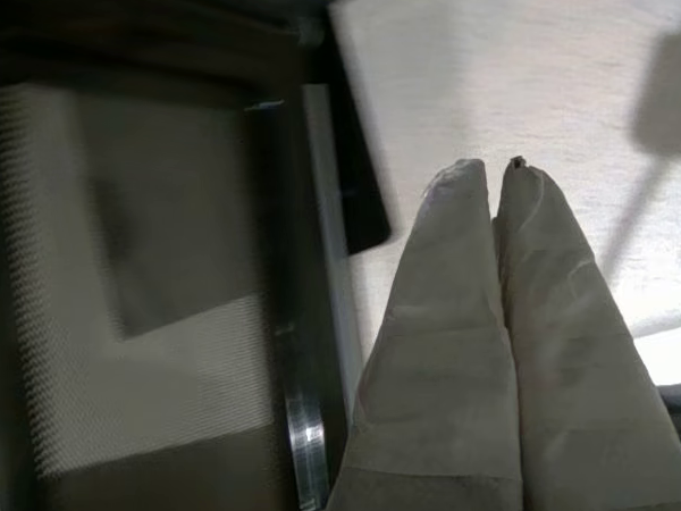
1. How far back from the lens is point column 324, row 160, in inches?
19.6 in.
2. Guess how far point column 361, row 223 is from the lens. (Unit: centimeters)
49.8 cm.
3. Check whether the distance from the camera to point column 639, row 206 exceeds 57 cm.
No.
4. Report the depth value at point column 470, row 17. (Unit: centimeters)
43.4 cm.
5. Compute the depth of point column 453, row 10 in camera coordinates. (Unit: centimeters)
44.0 cm.
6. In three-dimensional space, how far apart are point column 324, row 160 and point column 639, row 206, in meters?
0.210 m.
